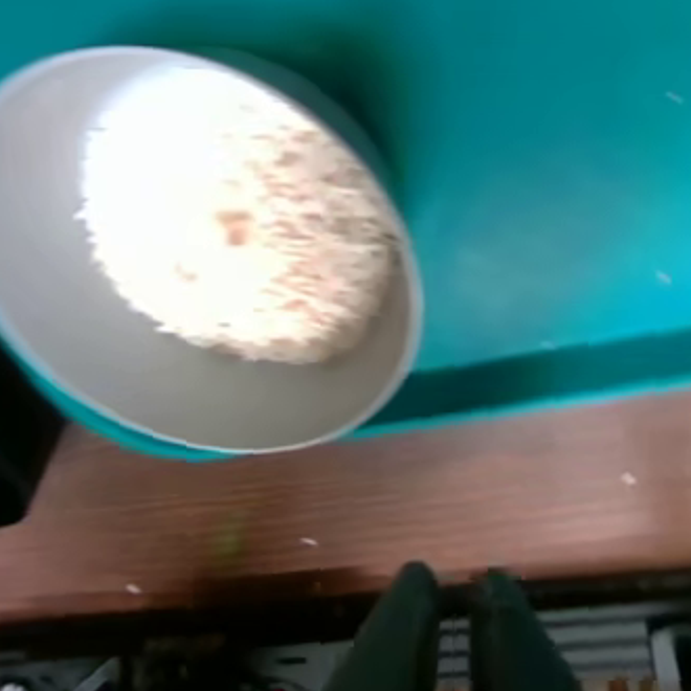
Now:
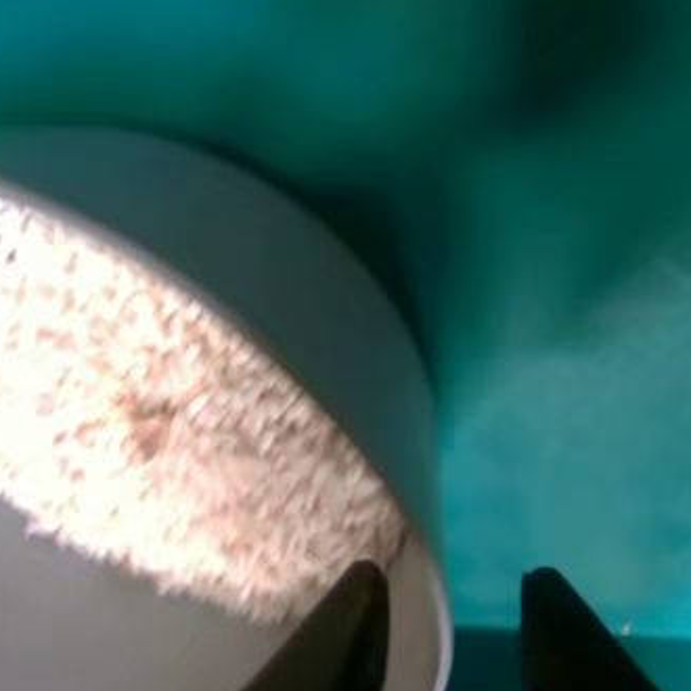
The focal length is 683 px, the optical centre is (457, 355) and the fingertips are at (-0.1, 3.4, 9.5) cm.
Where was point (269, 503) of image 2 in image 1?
[311, 269]
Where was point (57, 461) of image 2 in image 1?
[174, 267]
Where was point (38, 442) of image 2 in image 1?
[160, 260]
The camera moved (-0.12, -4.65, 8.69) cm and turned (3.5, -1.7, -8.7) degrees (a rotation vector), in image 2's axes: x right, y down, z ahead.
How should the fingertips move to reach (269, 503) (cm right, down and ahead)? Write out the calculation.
In image 1: (311, 269)
Lens distortion: small
Without the rotation = (311, 269) rotated by (-3.5, 1.7, 8.7) degrees = (344, 292)
Shift in y = 292 - 503 = -211 px
Pixels from centre = 292 - 355 = -63 px
Depth = (focal length · move down - pixels from centre · move ahead) / shift = (683 · (-4.65) - (-63) · 8.69) / (-211) = (-3175.95 - (-547.47)) / (-211) = -2628.48 / (-211) = 12.5 cm
Right of the camera = (x - centre x) · depth / focal length = (269 - 457) · 12.5 / 683 = -3.4 cm
Down from the camera = (y - centre y) · depth / focal length = (503 - 355) · 12.5 / 683 = 2.7 cm
From the fingertips = (right, down, depth) - fingertips = (-3.4, 2.7, 12.5) - (-0.1, 3.4, 9.5) = (-3.3, -0.7, 3.0) cm
Is that point where the fingertips would close? no
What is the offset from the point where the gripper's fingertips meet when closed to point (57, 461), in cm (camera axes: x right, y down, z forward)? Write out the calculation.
In image 1: (174, 267)
Lens distortion: small
Without the rotation = (174, 267) rotated by (-3.5, 1.7, 8.7) degrees = (213, 270)
Shift in y = 270 - 461 = -191 px
Pixels from centre = 270 - 355 = -85 px
Depth = (focal length · move down - pixels from centre · move ahead) / shift = (683 · (-4.65) - (-85) · 8.69) / (-191) = (-3175.95 - (-738.65)) / (-191) = -2437.3 / (-191) = 12.8 cm
Right of the camera = (x - centre x) · depth / focal length = (57 - 457) · 12.8 / 683 = -7.5 cm
Down from the camera = (y - centre y) · depth / focal length = (461 - 355) · 12.8 / 683 = 2.0 cm
From the fingertips = (right, down, depth) - fingertips = (-7.5, 2.0, 12.8) - (-0.1, 3.4, 9.5) = (-7.4, -1.4, 3.3) cm
Is that point where the fingertips would close? no
